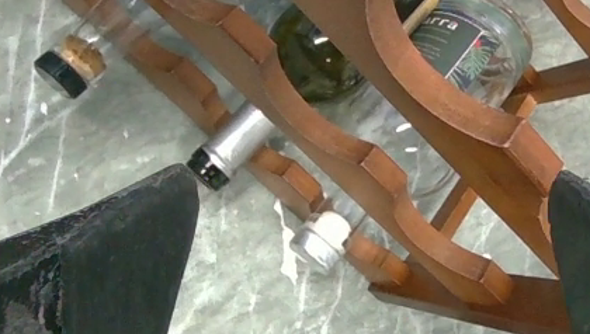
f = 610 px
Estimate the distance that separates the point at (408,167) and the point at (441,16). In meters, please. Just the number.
0.123
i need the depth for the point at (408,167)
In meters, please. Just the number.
0.477
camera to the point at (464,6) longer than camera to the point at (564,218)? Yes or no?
Yes.
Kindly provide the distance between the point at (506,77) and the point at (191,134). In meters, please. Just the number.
0.229
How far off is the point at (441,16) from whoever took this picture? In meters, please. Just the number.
0.427
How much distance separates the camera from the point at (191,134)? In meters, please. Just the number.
0.429
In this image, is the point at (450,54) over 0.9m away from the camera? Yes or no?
No.
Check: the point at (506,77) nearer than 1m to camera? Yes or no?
Yes.
